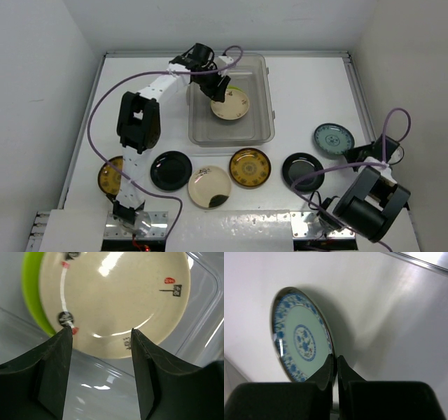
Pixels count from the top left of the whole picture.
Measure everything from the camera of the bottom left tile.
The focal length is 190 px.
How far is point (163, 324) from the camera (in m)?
0.202
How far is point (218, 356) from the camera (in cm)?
28.1
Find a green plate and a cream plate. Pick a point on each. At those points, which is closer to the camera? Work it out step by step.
Green plate: pixel (34, 271), depth ~ 17.5 cm
Cream plate: pixel (112, 275), depth ~ 19.7 cm
Compare the depths: 17.5 < 19.7
Closer: green plate
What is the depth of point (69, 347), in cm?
13.5
